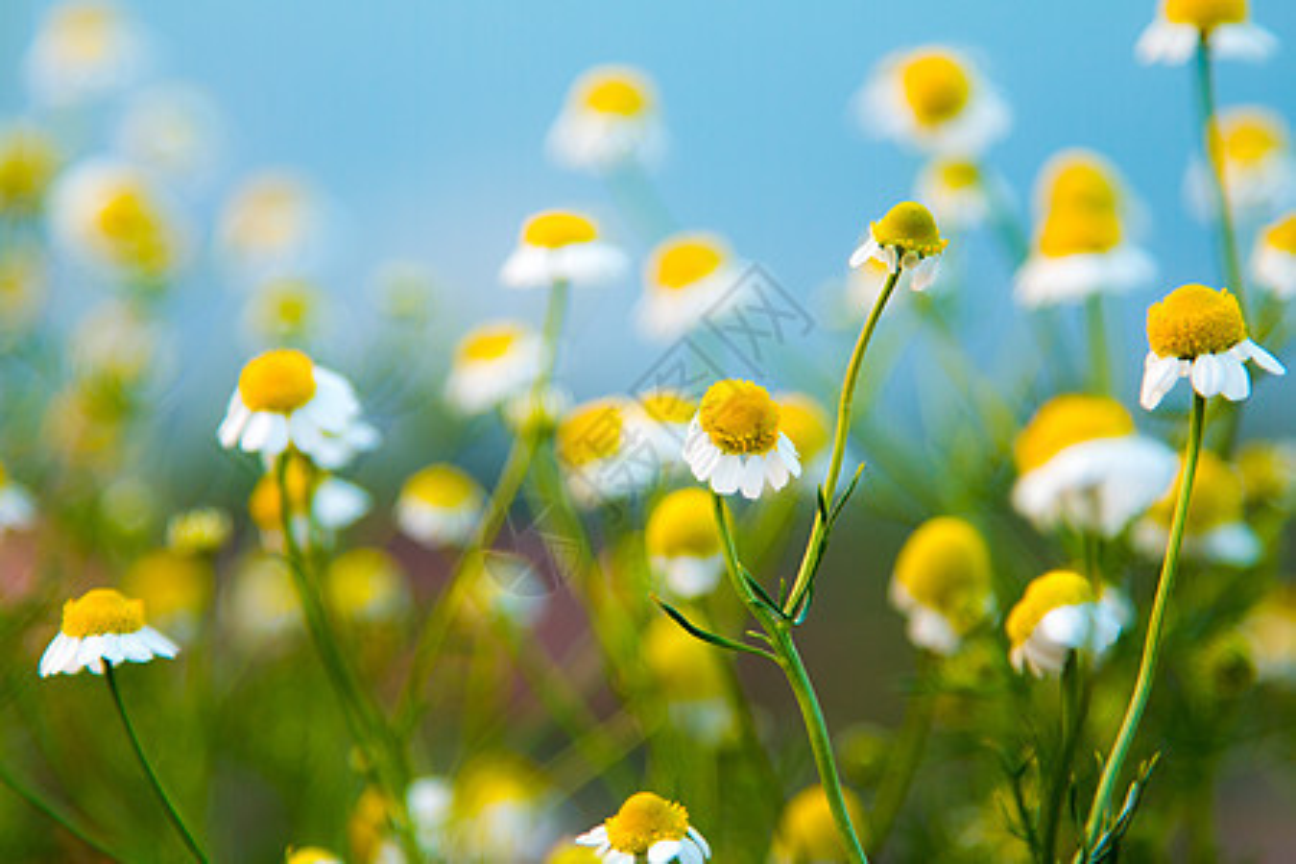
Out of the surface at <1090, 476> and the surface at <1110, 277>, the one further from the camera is the surface at <1110, 277>.
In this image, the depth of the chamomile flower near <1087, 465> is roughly one hundred fifty-six millimetres.
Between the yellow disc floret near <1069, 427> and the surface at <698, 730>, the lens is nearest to the yellow disc floret near <1069, 427>.
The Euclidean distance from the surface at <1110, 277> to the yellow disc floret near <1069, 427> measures twenty-nine millimetres.
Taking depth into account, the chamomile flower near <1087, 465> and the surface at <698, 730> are fifty-one millimetres apart.
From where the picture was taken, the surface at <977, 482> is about one hundred ninety-three millimetres away.
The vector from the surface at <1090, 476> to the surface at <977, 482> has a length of thirty-eight millimetres.
